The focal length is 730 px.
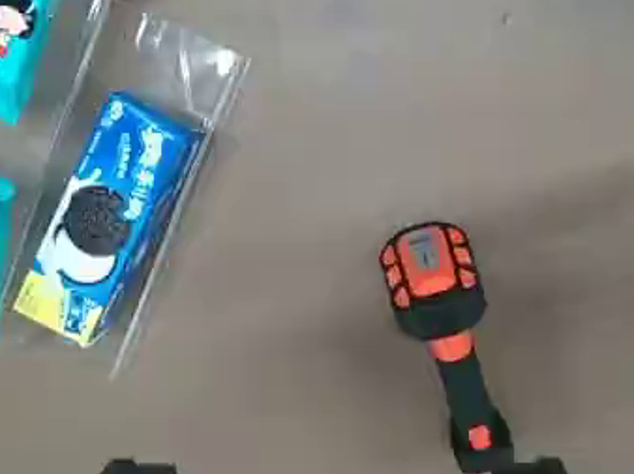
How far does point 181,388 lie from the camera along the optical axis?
640 millimetres

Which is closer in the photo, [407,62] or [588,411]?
[407,62]

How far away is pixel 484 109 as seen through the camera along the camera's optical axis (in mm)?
574

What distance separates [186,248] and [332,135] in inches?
6.05

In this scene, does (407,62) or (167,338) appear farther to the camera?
(167,338)

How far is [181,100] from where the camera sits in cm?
59.3

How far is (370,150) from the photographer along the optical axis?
58.8 centimetres

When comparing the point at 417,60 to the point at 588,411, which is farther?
the point at 588,411

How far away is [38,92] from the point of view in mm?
601

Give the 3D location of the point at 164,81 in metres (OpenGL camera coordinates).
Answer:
(-0.120, 0.124, -0.591)

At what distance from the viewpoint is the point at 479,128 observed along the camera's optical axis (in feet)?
1.89

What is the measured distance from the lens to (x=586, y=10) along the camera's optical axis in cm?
55.3

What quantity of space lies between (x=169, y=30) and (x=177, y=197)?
0.13 m

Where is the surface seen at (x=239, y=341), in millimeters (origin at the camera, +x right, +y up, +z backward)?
(-65, -90, -628)

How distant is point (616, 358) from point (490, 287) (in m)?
0.13

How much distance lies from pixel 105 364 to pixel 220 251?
14.3cm

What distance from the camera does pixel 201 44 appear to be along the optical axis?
583mm
